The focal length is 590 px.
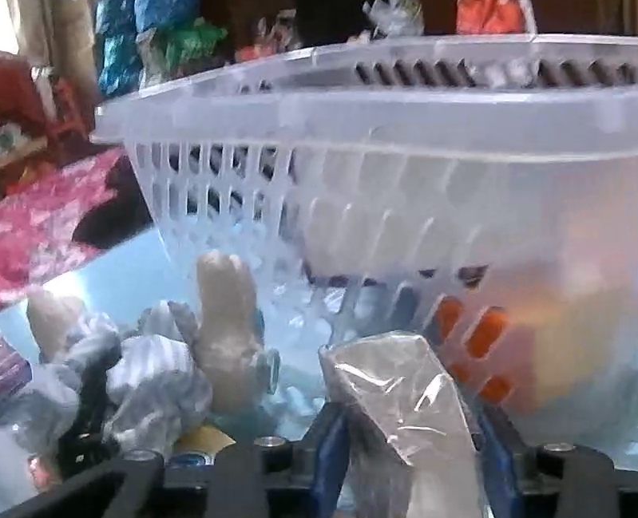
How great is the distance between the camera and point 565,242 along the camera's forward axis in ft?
0.51

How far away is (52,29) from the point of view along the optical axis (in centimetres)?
338.8

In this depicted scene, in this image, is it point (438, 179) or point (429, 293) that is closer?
point (438, 179)

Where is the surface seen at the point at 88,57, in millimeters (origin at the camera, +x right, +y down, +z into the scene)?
(-1447, -1222, 3322)

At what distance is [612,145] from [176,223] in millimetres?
218

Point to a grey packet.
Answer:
[413, 447]

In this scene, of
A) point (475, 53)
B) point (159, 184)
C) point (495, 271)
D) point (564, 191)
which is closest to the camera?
point (564, 191)

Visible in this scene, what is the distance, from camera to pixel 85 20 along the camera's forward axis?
323.8 cm

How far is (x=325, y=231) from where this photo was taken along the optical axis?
21.4 cm

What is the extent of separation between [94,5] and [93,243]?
251.5 centimetres

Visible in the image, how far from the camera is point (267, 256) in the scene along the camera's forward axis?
0.817ft

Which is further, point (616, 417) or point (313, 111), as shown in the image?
point (616, 417)

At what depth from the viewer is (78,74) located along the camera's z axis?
11.210ft

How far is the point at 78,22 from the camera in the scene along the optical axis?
3275mm

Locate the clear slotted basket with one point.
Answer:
(421, 191)

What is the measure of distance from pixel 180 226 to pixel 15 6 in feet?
12.37

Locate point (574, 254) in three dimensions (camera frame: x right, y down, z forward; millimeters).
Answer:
(72, -2, 157)

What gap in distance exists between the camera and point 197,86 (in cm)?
35.3

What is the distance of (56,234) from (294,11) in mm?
2261
